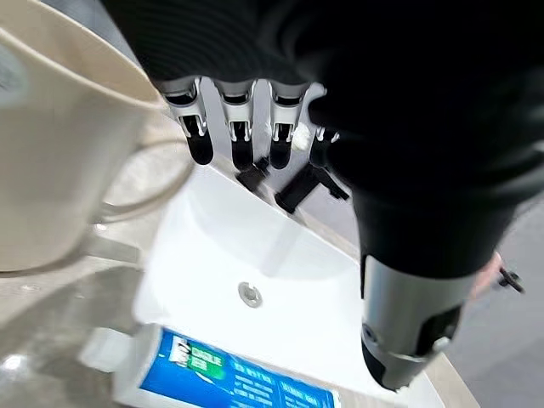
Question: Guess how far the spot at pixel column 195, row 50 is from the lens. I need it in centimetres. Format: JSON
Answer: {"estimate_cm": 7.1}

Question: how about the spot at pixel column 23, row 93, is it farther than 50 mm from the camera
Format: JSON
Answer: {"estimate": true}

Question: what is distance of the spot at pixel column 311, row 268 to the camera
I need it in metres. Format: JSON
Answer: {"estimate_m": 0.584}

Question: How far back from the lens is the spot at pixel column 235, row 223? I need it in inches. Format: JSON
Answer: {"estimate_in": 19.4}

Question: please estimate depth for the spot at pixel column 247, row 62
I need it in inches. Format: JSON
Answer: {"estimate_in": 2.8}

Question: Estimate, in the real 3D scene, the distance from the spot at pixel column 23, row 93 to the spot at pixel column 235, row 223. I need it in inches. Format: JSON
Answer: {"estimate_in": 15.3}

